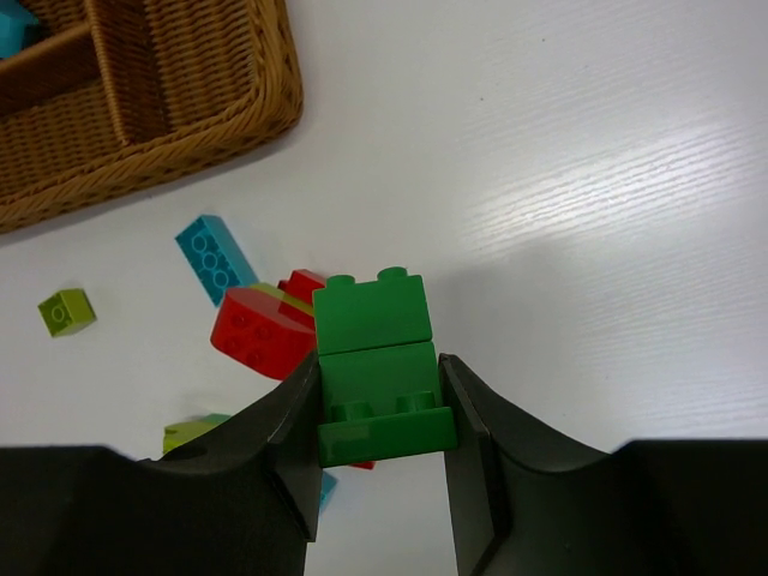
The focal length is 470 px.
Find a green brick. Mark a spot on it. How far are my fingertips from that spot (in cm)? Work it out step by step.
Where the fingertips would meet: at (383, 362), depth ≈ 14.9 cm
Green brick: at (67, 312), depth ≈ 40.1 cm
Ahead = object depth − fingertip depth = 40.1 − 14.9 = 25.2 cm
Right of the fingertips ≈ -27.6 cm
Down from the fingertips ≈ -0.5 cm
Total distance = √(ahead² + right² + down²) = √(25.2² + (-27.6)² + (-0.5)²) = 37.4 cm
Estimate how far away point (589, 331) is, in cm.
30.0
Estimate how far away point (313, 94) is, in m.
0.335
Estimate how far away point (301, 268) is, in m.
0.352
